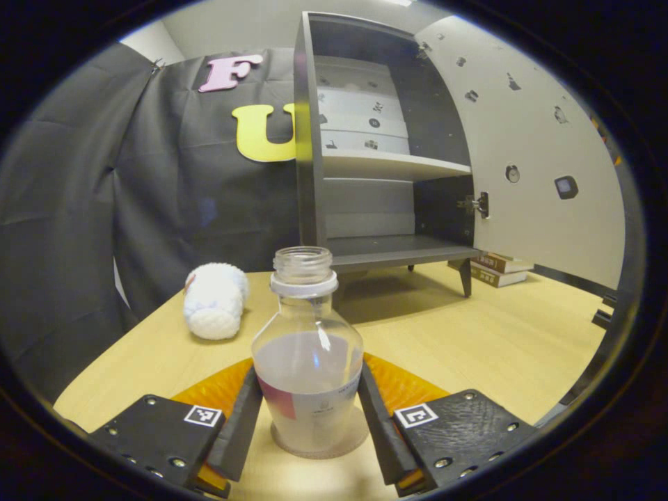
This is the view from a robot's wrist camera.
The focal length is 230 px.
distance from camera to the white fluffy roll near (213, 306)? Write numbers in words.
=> One hundred eight millimetres.
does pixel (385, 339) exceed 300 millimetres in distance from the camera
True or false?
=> False.
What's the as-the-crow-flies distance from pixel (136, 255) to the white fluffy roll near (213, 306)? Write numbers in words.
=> Two hundred twenty-four millimetres.
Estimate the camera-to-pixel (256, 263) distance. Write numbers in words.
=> Two hundred sixty-three millimetres.
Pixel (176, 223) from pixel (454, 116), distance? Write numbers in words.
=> Three hundred nineteen millimetres.
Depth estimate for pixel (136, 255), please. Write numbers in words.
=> Two hundred twelve millimetres.
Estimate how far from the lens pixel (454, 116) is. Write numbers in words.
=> One hundred twenty-nine millimetres.
